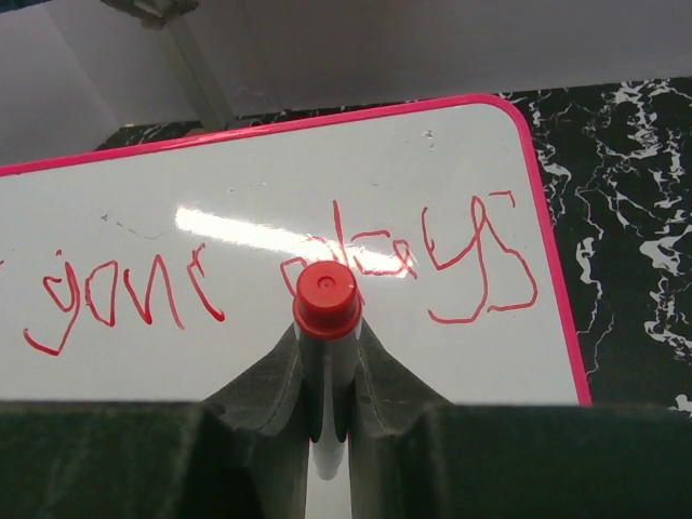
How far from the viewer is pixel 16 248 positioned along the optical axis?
0.25m

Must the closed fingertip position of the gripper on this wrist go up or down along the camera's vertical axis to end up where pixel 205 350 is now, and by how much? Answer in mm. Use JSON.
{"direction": "down", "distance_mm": 27}

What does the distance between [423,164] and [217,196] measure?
111 mm

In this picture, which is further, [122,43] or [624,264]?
[122,43]

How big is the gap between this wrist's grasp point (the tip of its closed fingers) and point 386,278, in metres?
0.09

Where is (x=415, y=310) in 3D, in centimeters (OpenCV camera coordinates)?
(3.4, 2.5, 23.2)

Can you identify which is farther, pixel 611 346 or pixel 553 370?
pixel 611 346

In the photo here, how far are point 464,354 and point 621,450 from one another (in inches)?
7.87

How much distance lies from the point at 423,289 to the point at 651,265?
232 mm

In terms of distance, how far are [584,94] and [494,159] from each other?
399 millimetres

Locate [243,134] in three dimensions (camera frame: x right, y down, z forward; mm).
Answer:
(-56, -68, 256)

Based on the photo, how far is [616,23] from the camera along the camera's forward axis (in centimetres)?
52.3

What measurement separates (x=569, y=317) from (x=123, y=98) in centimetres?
92.2

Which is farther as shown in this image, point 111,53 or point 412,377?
point 111,53

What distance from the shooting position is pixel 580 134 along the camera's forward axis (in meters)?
0.51

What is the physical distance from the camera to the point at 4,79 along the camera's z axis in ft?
2.45

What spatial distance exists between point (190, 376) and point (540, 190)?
20.0cm

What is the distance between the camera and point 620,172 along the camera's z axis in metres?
0.45

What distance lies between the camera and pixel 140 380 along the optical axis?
23.2cm

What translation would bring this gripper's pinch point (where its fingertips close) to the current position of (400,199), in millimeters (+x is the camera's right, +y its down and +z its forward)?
(40, -50, 95)

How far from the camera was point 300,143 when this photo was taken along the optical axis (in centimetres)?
25.4

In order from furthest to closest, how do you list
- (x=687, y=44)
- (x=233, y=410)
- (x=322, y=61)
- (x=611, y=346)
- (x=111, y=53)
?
1. (x=111, y=53)
2. (x=322, y=61)
3. (x=687, y=44)
4. (x=611, y=346)
5. (x=233, y=410)

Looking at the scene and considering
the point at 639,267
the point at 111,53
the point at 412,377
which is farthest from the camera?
the point at 111,53

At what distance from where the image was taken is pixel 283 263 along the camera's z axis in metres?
0.24

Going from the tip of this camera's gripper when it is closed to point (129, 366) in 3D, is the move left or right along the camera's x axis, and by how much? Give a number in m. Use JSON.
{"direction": "left", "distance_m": 0.099}

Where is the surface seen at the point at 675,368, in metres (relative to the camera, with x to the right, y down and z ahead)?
(0.210, 0.069, 0.300)

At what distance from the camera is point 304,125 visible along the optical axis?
0.26m
